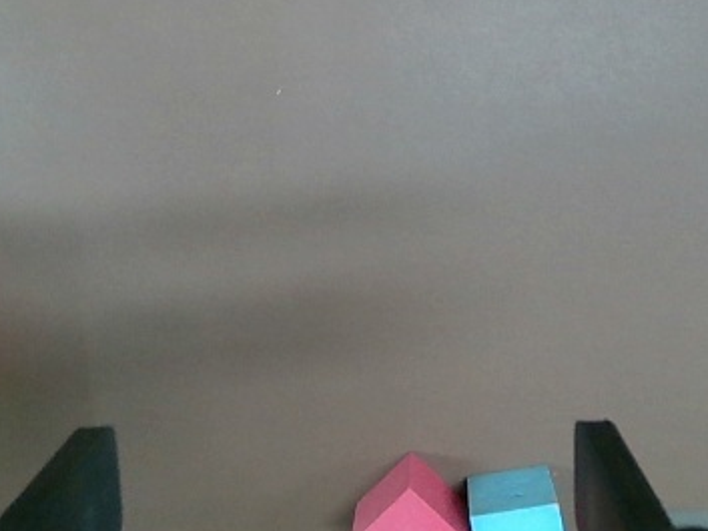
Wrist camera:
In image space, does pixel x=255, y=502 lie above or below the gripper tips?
below
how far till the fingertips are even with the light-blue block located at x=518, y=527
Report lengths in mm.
336
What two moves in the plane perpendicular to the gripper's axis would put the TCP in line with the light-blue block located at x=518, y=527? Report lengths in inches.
right by 3.7 and down by 9.4
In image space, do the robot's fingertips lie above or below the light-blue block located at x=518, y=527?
above
